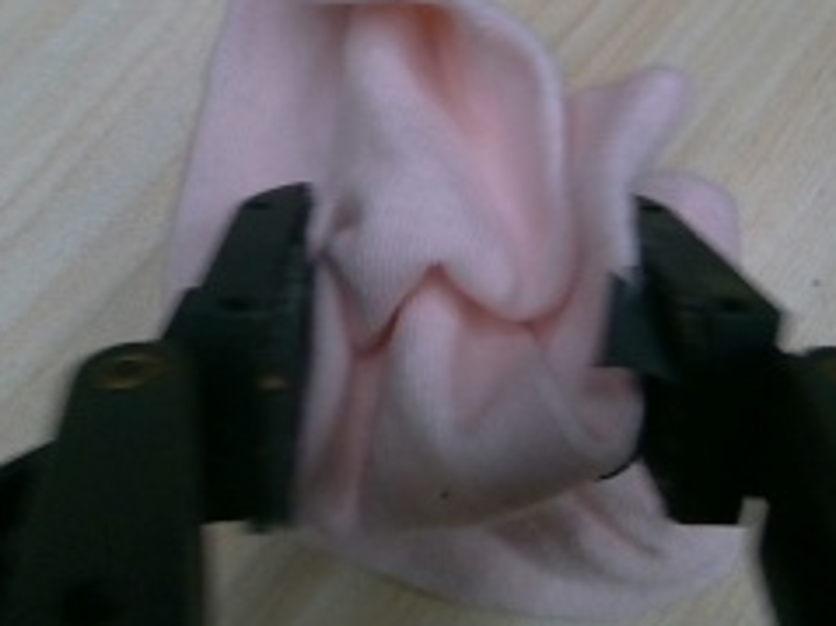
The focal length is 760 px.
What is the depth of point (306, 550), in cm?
11.1
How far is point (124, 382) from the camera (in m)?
0.065
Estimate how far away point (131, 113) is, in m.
0.124
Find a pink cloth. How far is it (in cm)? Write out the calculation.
Location: (383, 96)
Edges: (413, 583), (534, 37)
Size in pixels = √((534 - 413)² + (583 - 37)²) = 559 px
Physical size ≈ 7.2 cm
Depth = focal length × physical size / size in pixels = 760 × 7.2 / 559 = 9.8 cm
